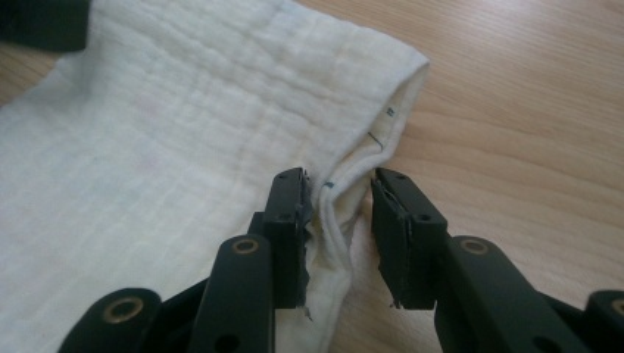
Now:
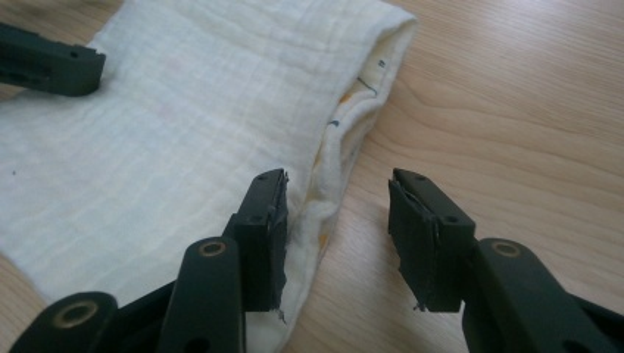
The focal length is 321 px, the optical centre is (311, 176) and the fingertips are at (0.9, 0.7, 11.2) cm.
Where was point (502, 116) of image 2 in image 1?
[463, 118]
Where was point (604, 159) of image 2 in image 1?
[560, 160]
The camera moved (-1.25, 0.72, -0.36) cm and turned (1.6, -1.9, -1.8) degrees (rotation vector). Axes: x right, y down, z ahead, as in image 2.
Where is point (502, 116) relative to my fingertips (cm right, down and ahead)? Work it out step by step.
In image 1: (463, 118)
Lens distortion: small
Without the rotation = (463, 118) rotated by (-1.6, 1.9, 1.8) degrees = (477, 131)
Disparity in x = 477 − 502 = -25 px
Pixels from centre = 477 − 311 = 166 px
Depth = (focal length × move right − pixels from centre × move ahead) ÷ disparity = (321 × (-1.25) − 166 × (-0.36)) ÷ (-25) = (-401.25 − (-59.76)) ÷ (-25) = -341.49 ÷ (-25) = 13.7 cm
Right of the camera = (x − centre x) × depth ÷ focal length = (502 − 311) × 13.7 ÷ 321 = 8.2 cm
Down from the camera = (y − centre y) × depth ÷ focal length = (116 − 176) × 13.7 ÷ 321 = -2.6 cm
Offset = (right, down, depth) − fingertips = (8.2, -2.6, 13.7) − (0.9, 0.7, 11.2) = (7.3, -3.3, 2.5) cm
Is that point where the fingertips would close? no
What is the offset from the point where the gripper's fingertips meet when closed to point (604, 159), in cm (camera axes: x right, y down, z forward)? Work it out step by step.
In image 1: (560, 160)
Lens distortion: small
Without the rotation = (560, 160) rotated by (-1.6, 1.9, 1.8) degrees = (578, 177)
Disparity in x = 578 − 604 = -26 px
Pixels from centre = 578 − 311 = 267 px
Depth = (focal length × move right − pixels from centre × move ahead) ÷ disparity = (321 × (-1.25) − 267 × (-0.36)) ÷ (-26) = (-401.25 − (-96.12)) ÷ (-26) = -305.13 ÷ (-26) = 11.7 cm
Right of the camera = (x − centre x) × depth ÷ focal length = (604 − 311) × 11.7 ÷ 321 = 10.7 cm
Down from the camera = (y − centre y) × depth ÷ focal length = (159 − 176) × 11.7 ÷ 321 = -0.6 cm
Offset = (right, down, depth) − fingertips = (10.7, -0.6, 11.7) − (0.9, 0.7, 11.2) = (9.8, -1.3, 0.5) cm
Is that point where the fingertips would close? no
